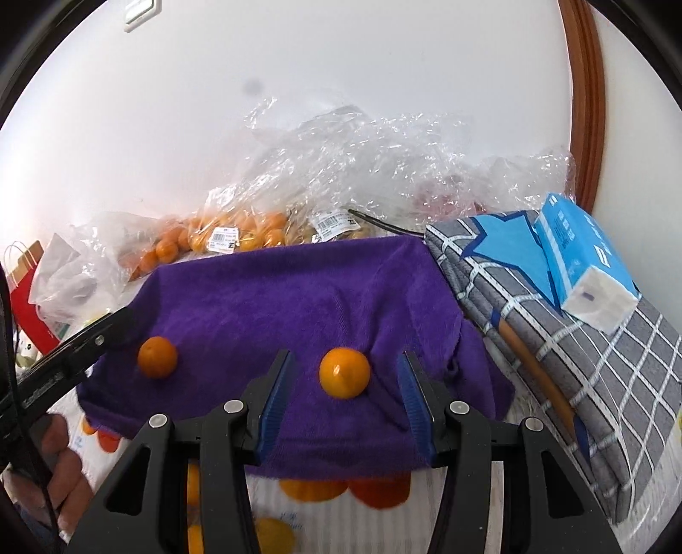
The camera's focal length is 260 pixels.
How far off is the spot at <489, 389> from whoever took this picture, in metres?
Depth: 0.133 m.
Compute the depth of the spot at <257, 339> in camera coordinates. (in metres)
0.223 m from the camera.
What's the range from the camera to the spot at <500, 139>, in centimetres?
Estimated at 33.6 cm.
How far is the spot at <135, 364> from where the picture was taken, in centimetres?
19.9 cm, roughly.
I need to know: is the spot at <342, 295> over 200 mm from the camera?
yes
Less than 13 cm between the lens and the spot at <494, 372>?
no
